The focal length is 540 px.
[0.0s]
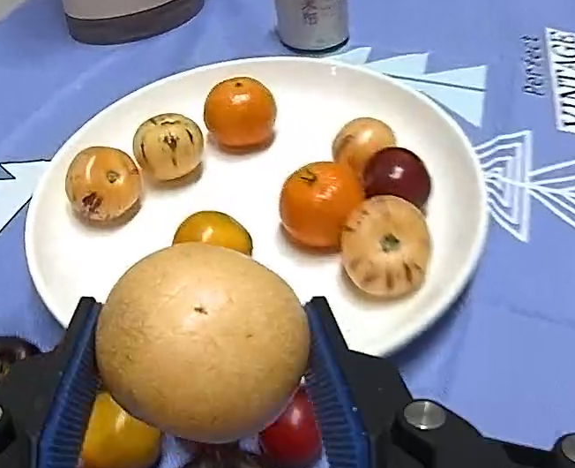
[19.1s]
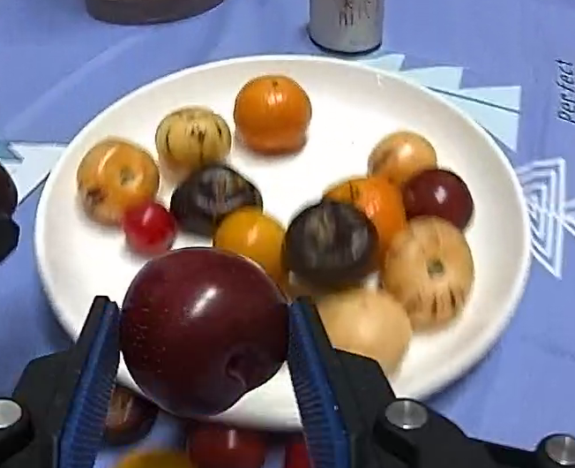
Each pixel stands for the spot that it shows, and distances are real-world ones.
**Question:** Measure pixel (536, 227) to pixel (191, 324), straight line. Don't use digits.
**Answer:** Ten inches.

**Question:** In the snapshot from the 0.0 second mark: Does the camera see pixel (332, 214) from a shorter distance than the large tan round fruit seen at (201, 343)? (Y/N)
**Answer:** N.

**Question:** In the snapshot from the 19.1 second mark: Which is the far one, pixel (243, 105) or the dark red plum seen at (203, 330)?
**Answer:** Pixel (243, 105).

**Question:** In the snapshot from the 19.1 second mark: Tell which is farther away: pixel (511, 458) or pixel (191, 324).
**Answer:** Pixel (191, 324).

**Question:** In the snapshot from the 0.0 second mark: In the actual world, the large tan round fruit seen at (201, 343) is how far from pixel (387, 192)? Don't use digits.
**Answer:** Eight inches.

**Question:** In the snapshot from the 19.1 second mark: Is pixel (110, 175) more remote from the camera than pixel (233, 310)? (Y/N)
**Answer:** Y.

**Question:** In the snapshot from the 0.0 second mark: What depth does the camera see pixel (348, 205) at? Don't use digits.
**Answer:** Eleven inches.

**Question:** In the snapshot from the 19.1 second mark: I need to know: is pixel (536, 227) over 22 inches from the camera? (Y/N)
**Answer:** N.

